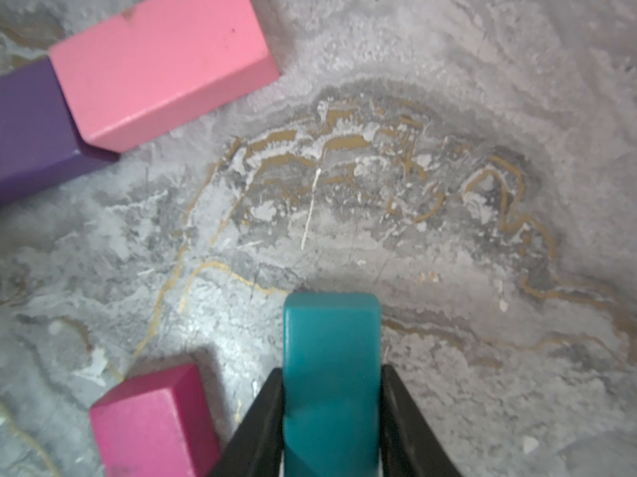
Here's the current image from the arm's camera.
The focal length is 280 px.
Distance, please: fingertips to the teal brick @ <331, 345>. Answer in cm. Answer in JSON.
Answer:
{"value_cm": 2.3}
